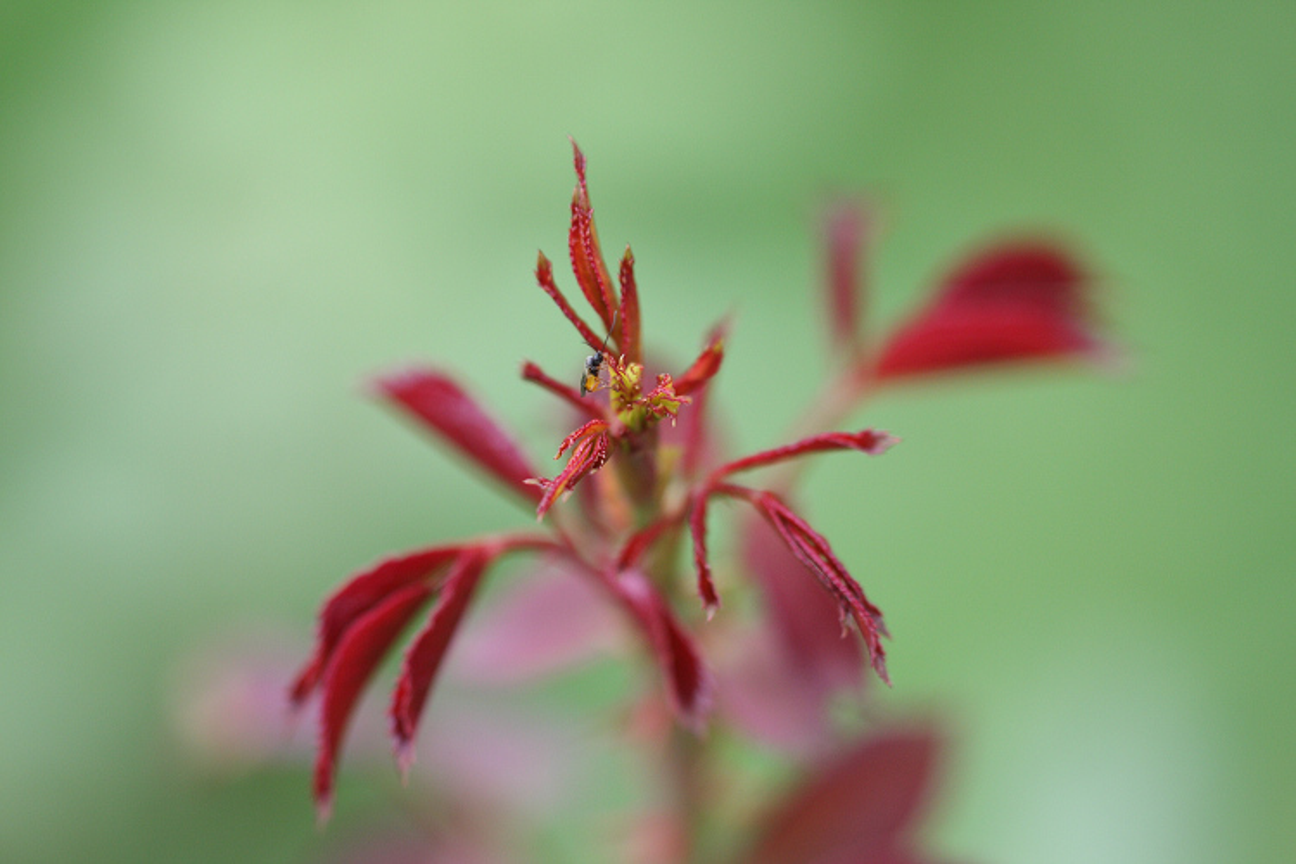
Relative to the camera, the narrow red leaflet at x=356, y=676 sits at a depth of 14.5 cm.
